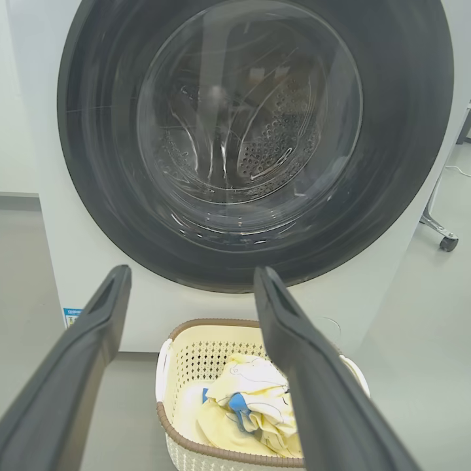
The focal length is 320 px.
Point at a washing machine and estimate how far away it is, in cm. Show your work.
Location: (244, 122)
Endpoints: (36, 175), (437, 175)
Span in pixels = 437 - 36 = 401 px
Real span: about 57.2 cm
Distance from the camera = focal length * real span / span in pixels = 320 * 57.2 / 401 = 45.6 cm
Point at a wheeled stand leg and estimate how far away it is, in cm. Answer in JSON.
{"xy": [448, 244], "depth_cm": 110.1}
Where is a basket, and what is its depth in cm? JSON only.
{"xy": [198, 347], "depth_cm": 57.5}
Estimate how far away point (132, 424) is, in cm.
53.4
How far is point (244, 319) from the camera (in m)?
0.576
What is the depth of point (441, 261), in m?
1.038
